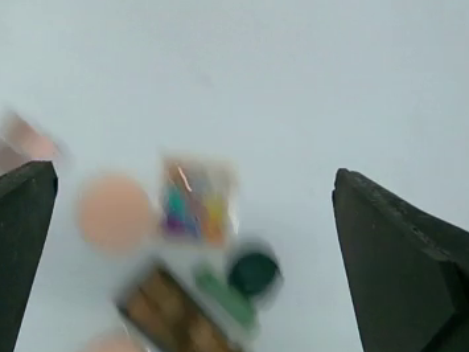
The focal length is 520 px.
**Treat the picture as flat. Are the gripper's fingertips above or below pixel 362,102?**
Below

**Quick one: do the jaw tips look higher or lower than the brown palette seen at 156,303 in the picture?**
Higher

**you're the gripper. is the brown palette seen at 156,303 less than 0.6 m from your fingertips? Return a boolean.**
True

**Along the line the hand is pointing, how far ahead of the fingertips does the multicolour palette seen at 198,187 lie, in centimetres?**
~16.0 cm

